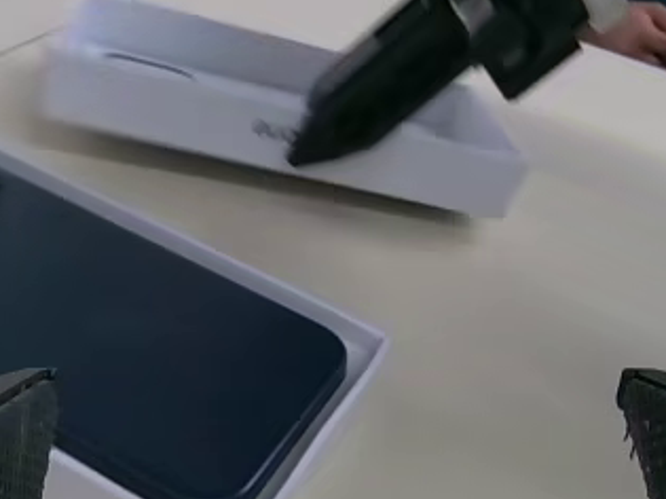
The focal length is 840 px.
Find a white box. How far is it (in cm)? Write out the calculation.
Location: (136, 70)
Edge pixels: (50, 49), (524, 167)
Apparent span = √((524 − 50)² + (167 − 49)²) = 488 px
Real span ≈ 17.7 cm
Distance from the camera = focal length × real span ÷ apparent span = 840 × 17.7 ÷ 488 = 30.5 cm
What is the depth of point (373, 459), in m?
0.226
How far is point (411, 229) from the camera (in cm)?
32.1
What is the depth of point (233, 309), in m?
0.235
